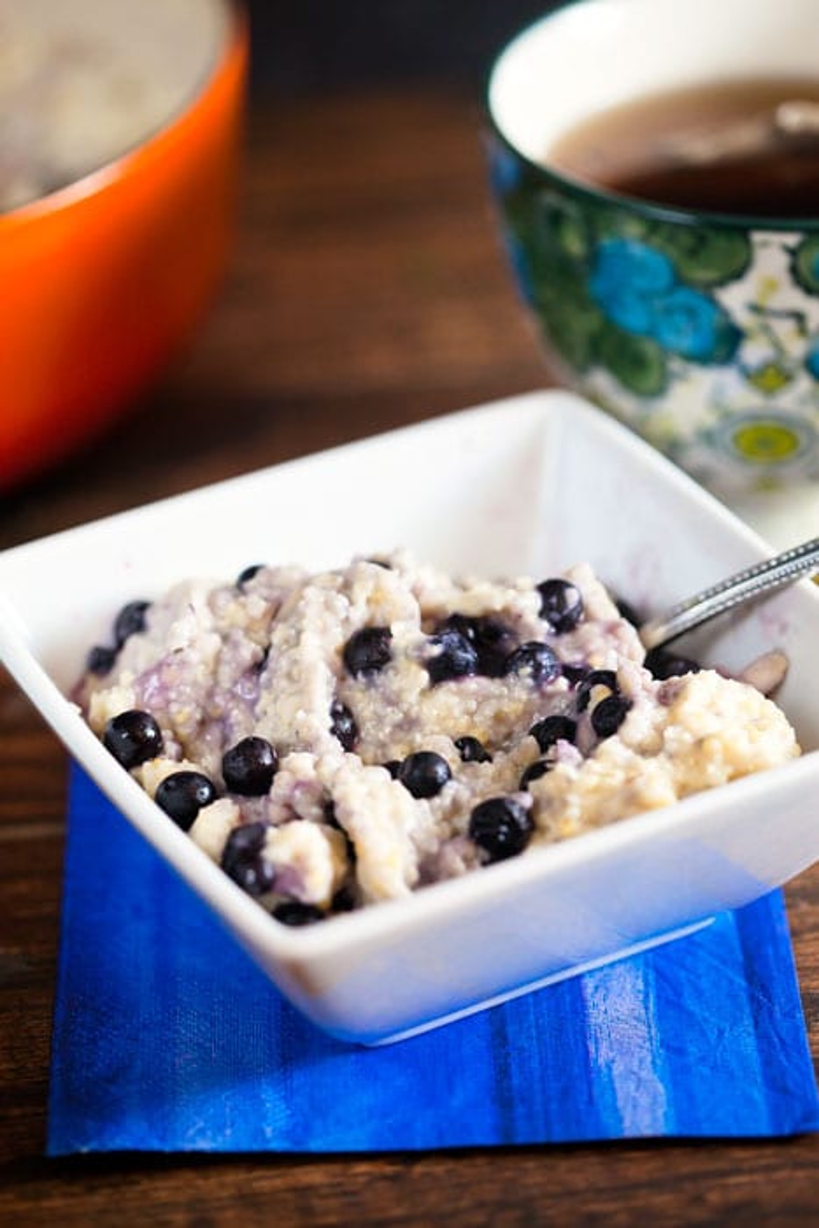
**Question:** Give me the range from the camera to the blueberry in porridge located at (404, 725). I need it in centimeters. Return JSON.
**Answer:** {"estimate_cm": 44.4}

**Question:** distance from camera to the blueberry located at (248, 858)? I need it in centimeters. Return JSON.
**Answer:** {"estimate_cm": 41.1}

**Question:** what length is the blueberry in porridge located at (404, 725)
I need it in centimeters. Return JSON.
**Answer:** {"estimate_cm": 12.2}

